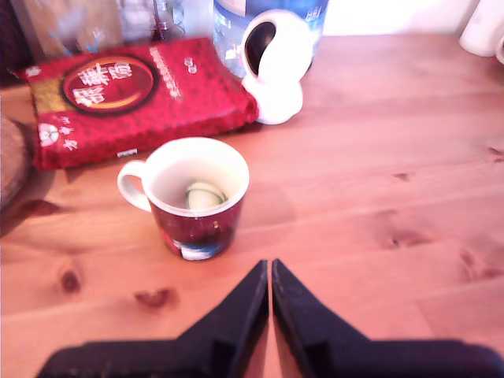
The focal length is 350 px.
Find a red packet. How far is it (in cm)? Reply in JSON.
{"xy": [116, 102], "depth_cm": 38.4}
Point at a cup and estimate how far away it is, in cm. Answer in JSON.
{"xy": [194, 234], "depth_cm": 27.4}
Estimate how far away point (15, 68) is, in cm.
44.0
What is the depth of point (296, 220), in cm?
35.8
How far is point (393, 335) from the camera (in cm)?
29.1
